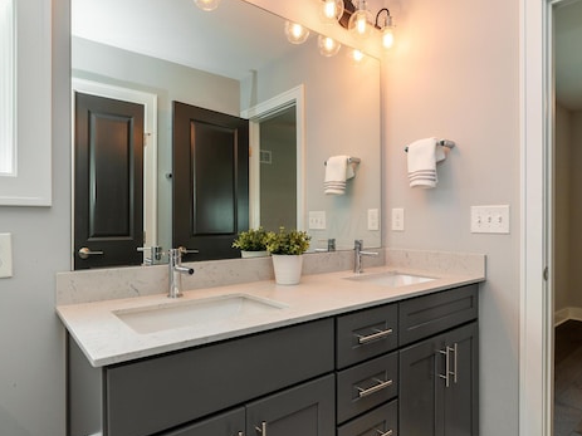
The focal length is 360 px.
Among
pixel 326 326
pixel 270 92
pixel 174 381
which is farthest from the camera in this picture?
pixel 270 92

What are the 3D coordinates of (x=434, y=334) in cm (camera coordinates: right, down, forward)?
(58, 47, 141)

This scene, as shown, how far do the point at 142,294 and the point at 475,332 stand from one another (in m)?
1.45

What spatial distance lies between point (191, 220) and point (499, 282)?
4.59 feet

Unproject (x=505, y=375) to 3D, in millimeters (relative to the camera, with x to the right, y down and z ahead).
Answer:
(977, 713, 1556)

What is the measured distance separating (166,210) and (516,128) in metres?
1.53

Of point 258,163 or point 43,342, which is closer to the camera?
point 43,342

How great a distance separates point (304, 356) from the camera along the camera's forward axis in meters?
1.00

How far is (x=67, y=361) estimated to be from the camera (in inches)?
44.9

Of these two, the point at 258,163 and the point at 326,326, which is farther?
the point at 258,163

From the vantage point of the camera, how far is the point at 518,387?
1.51m

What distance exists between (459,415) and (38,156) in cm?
186

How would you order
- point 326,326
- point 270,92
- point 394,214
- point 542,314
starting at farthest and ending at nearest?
point 394,214 > point 270,92 > point 542,314 > point 326,326

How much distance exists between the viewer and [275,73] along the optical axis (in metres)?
1.76

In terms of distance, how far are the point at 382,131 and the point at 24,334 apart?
1.91 meters

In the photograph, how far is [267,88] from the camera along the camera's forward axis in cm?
173

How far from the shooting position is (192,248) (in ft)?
4.76

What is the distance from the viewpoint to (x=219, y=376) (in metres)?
0.86

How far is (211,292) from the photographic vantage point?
4.50ft

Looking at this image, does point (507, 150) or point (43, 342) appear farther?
point (507, 150)

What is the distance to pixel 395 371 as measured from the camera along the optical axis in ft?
4.07

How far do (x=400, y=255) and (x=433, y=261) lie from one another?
0.69 feet

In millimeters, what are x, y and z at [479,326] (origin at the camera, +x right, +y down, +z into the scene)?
(902, 516, 1649)
